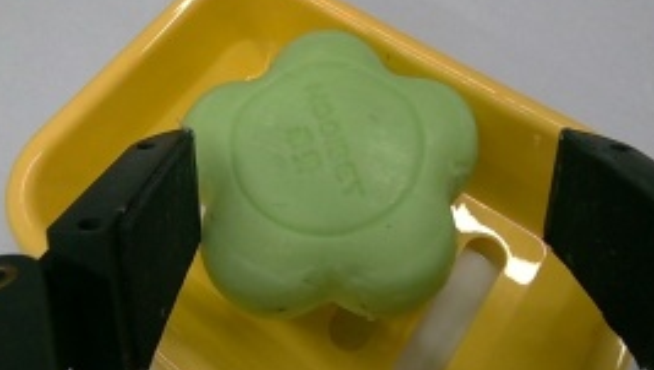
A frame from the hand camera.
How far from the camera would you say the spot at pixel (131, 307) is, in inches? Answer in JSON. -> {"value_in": 2.7}
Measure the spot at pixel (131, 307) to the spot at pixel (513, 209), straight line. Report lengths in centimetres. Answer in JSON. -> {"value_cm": 9.9}
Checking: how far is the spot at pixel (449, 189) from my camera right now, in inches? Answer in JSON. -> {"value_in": 4.2}
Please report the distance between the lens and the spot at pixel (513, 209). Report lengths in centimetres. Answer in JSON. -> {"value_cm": 13.6}
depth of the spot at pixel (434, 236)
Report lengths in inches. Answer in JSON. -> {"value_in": 4.0}
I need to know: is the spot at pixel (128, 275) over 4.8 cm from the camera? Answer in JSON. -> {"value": true}
